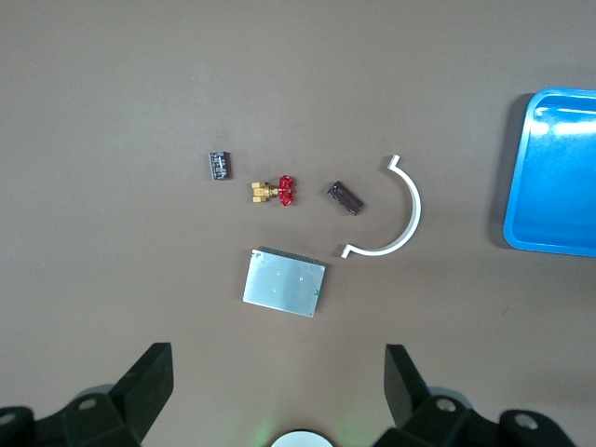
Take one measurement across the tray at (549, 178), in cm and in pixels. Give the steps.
Real size: about 26.5 cm
Edges: (549, 88), (549, 251)
Size in pixels = 251 - 88 = 163 px
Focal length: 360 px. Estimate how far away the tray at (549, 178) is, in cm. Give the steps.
Depth = focal length * real size / size in pixels = 360 * 26.5 / 163 = 58.5 cm
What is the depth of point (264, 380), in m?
0.713
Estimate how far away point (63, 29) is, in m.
0.620
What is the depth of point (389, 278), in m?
0.663
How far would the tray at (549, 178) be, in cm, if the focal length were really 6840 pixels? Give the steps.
Depth = focal length * real size / size in pixels = 6840 * 26.5 / 163 = 1112.0 cm
